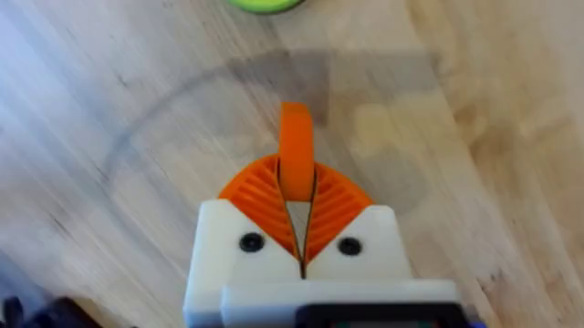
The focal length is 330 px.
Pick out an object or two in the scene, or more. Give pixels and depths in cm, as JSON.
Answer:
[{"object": "small orange ribbed plastic wedge", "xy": [296, 150], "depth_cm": 18.5}]

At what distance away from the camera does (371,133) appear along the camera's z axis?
284mm

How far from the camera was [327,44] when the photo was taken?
0.26m

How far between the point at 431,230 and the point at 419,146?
0.09 m

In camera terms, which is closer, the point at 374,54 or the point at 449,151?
the point at 374,54

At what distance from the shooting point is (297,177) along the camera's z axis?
18.0cm

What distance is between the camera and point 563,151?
30.3 cm

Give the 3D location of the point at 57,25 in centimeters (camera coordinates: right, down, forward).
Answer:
(-17.3, -9.7, 24.1)

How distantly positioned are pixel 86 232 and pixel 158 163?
0.308ft

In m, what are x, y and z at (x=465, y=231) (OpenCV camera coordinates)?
(0.163, 0.071, 0.321)

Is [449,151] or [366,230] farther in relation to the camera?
[449,151]

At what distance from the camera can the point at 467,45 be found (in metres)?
0.27

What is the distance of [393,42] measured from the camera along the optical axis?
0.857ft

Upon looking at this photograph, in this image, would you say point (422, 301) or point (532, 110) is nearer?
point (422, 301)

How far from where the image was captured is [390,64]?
0.27 m

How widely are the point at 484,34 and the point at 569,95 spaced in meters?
0.10

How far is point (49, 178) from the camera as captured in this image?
0.906 feet

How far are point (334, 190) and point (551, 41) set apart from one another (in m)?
0.24
